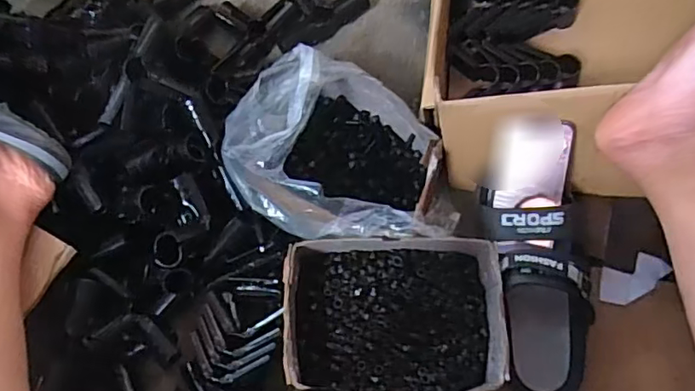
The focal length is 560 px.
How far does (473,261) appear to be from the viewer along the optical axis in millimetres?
619

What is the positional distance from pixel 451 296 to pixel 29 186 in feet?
1.403

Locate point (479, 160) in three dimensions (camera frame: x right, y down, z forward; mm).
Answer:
(140, -37, 602)

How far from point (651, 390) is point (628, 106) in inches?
12.37

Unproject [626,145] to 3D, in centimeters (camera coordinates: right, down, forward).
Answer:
(24.5, -4.4, 50.2)

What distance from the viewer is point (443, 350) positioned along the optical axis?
0.577 meters

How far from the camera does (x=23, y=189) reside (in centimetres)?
51.8

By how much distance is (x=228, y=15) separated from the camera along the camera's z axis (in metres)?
0.751

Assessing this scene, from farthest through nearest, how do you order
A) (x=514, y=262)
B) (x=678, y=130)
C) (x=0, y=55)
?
(x=0, y=55)
(x=514, y=262)
(x=678, y=130)

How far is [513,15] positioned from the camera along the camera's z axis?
67.0 cm

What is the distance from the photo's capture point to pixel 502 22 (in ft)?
2.198

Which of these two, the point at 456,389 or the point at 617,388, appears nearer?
the point at 456,389

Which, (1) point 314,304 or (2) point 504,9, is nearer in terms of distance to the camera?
(1) point 314,304

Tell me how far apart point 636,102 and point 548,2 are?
0.719 feet

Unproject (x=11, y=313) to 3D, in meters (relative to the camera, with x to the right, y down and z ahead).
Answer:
(-0.292, 0.103, 0.483)

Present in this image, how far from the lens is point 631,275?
0.639 metres

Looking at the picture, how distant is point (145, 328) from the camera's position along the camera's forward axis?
56.6 cm

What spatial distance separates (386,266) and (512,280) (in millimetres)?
127

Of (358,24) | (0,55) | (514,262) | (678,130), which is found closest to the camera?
(678,130)

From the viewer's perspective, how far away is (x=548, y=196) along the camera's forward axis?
57.8 cm

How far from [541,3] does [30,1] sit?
26.73 inches

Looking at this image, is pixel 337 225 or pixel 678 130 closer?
pixel 678 130

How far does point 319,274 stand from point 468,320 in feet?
0.527
